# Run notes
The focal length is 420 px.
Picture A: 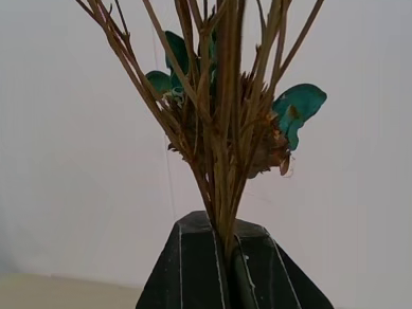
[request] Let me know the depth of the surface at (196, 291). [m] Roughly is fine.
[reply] 0.06
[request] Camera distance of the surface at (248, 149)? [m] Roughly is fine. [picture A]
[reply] 0.08
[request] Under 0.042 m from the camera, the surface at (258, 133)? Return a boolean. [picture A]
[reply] false
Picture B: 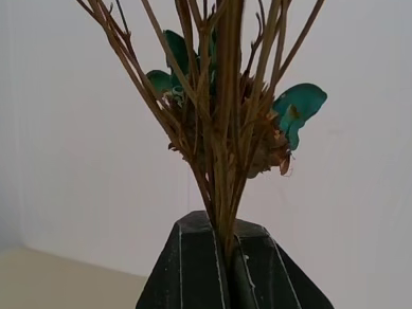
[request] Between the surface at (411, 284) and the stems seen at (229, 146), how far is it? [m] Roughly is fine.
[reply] 0.57
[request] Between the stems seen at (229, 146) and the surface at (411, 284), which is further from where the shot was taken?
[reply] surface at (411, 284)
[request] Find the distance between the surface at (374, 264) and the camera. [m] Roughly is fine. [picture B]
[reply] 0.57
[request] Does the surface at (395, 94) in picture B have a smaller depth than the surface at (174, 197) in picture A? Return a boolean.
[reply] true
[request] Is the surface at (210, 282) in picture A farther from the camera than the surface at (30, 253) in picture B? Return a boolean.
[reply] false
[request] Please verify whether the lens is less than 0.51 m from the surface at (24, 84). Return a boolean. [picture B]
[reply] false
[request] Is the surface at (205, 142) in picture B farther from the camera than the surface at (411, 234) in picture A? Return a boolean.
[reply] false
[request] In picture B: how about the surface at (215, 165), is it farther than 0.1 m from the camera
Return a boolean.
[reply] false
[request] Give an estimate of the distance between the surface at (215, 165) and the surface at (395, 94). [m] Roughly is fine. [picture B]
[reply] 0.52
